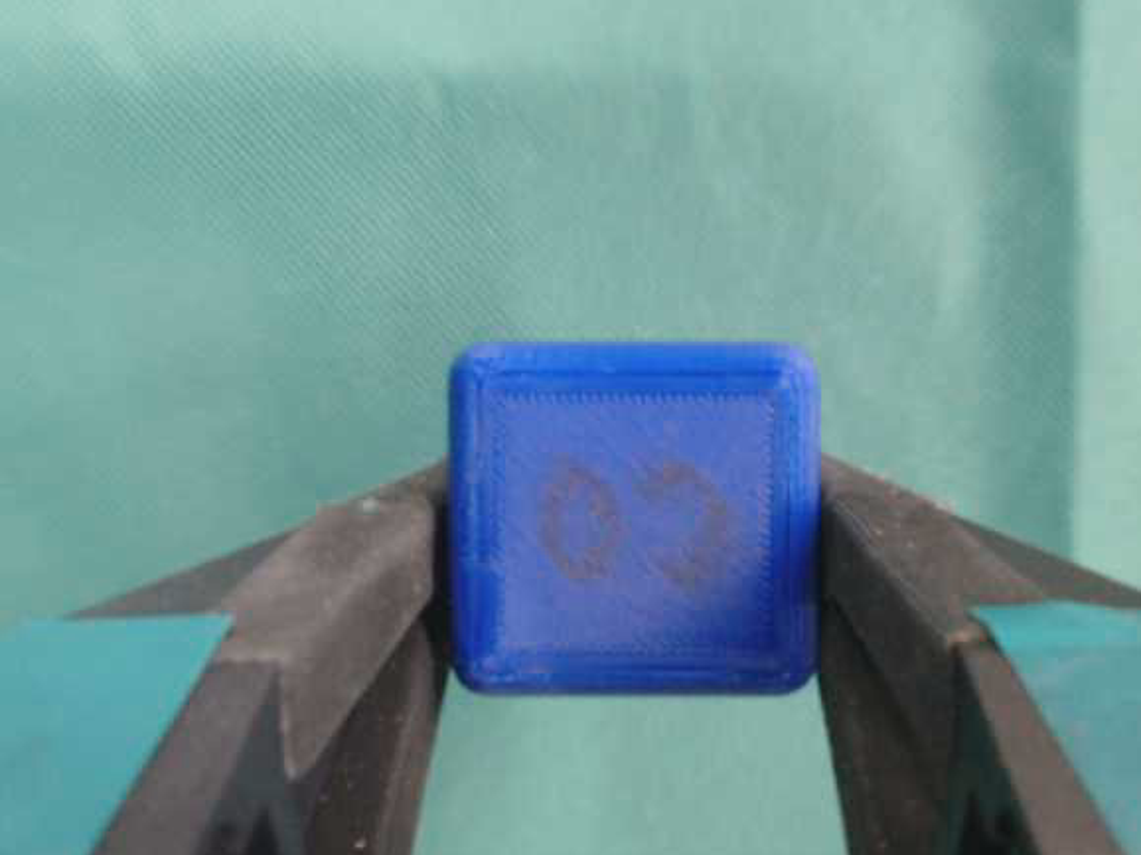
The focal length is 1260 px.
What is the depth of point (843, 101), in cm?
20.5
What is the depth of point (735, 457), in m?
0.13
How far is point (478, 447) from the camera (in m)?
0.13
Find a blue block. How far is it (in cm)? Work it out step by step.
Location: (632, 516)
Opposite edges: (449, 519), (818, 519)
Apparent span = 818 - 449 = 369 px
Physical span ≈ 3.9 cm
Distance = focal length × physical span / apparent span = 1260 × 3.9 / 369 = 13.3 cm
